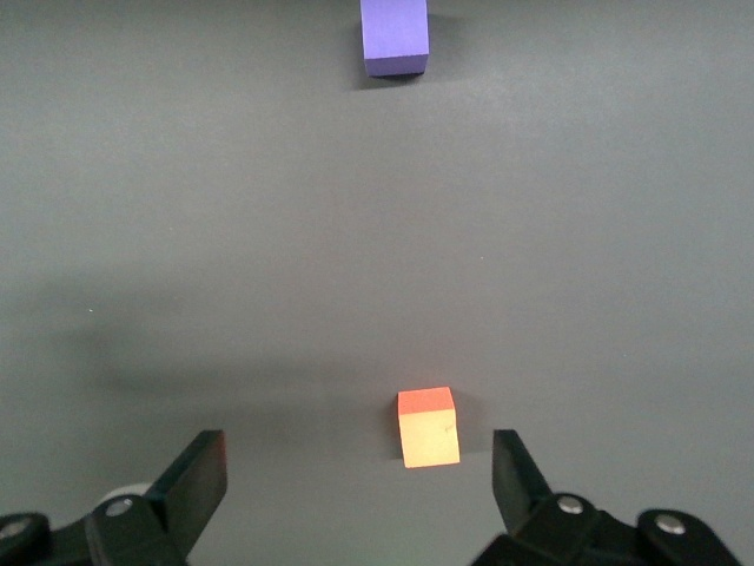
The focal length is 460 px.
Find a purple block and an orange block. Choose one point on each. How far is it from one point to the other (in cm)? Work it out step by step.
Purple block: pixel (394, 24), depth ≈ 42.1 cm
Orange block: pixel (425, 409), depth ≈ 49.5 cm
Offset in the image plane ≈ 38.0 cm
Depth offset = 49.5 - 42.1 = 7.4 cm
Straight-line distance = √(offset in the image plane² + depth offset²) = √(38.0² + 7.4²) = 38.7 cm
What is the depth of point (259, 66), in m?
0.487
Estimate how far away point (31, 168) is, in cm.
51.3
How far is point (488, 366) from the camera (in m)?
0.533
